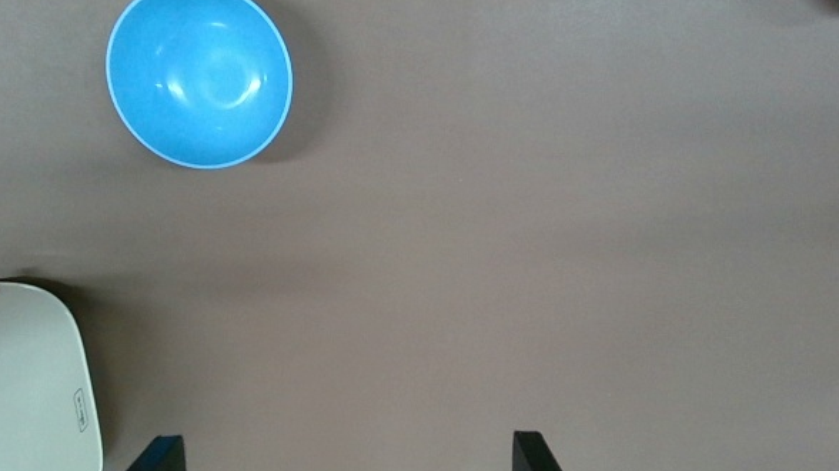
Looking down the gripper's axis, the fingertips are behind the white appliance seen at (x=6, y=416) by 235 millimeters.
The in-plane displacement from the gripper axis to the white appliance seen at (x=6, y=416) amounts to 273 millimeters to the left and 94 millimeters down.
